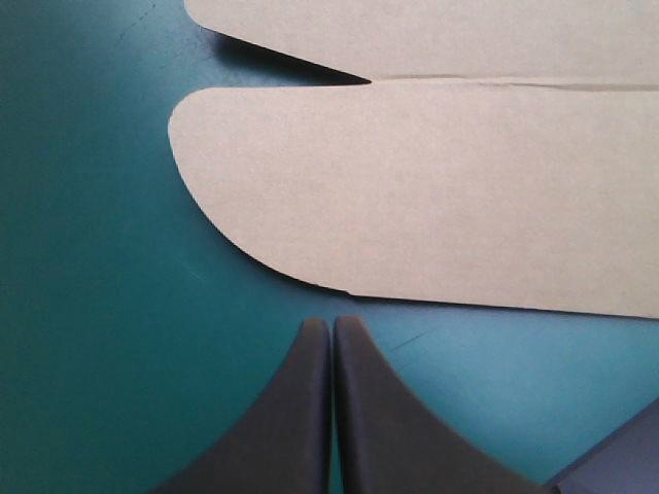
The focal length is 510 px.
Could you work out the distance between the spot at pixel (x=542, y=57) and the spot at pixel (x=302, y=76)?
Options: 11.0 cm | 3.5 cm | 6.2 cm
11.0 cm
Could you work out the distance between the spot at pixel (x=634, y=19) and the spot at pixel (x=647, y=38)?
1.1 cm.
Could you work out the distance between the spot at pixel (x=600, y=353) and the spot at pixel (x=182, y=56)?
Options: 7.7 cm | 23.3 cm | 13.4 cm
23.3 cm
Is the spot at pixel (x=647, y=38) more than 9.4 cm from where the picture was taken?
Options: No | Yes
Yes
